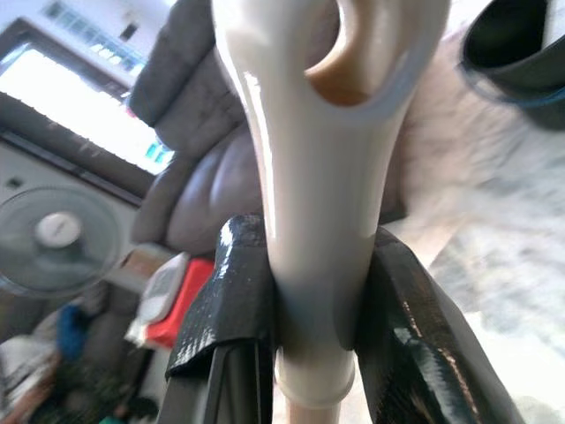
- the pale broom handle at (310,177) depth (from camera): 58 millimeters.
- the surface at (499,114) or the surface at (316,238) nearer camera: The surface at (316,238).
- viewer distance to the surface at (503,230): 800 millimeters.
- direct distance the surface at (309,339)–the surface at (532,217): 877 millimeters.
